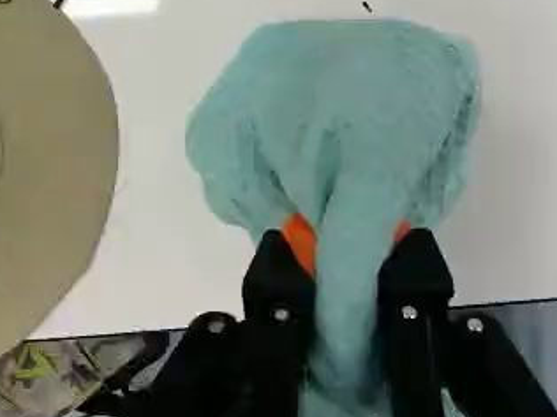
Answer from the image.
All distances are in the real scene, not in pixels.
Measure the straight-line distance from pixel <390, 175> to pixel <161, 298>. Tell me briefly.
The distance from pixel <390, 175> to pixel <161, 298> is 24.9 centimeters.
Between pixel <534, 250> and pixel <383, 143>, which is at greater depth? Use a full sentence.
Of pixel <534, 250> and pixel <383, 143>, the one sitting further away is pixel <534, 250>.
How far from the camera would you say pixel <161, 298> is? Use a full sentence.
From the viewpoint of this photo, pixel <161, 298> is 33.0 centimeters away.
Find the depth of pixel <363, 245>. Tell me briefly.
The camera's distance to pixel <363, 245> comes out to 11.5 centimeters.
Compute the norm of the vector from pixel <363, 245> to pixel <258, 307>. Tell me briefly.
The straight-line distance between pixel <363, 245> and pixel <258, 307> is 3.3 centimeters.
